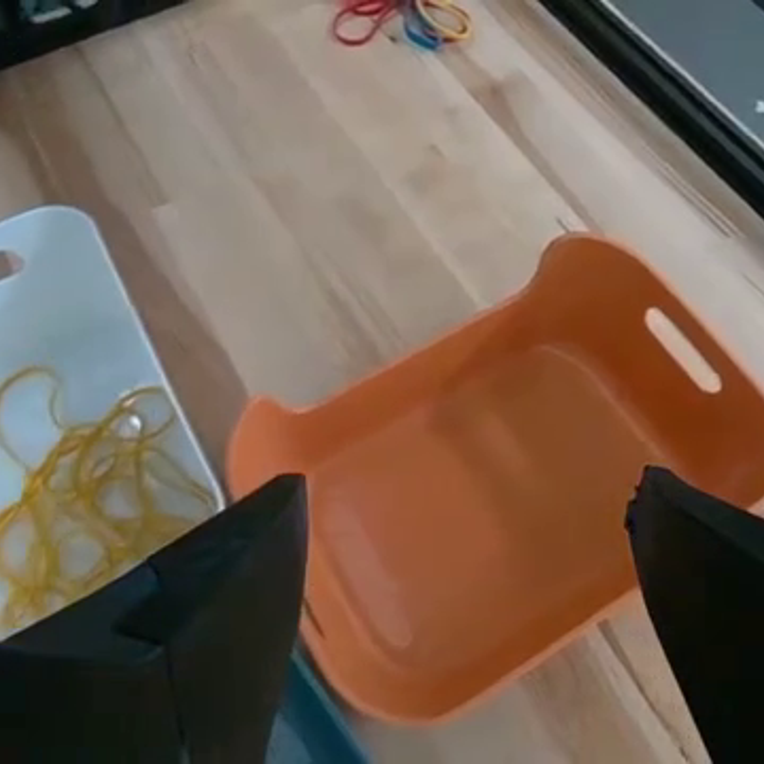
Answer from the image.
Where does the orange basket located at (569, 455) sit laterally compared with the fingertips? Right by 68 mm.
Work out how far the orange basket located at (569, 455) is from the camera's viewpoint. About 353 mm.
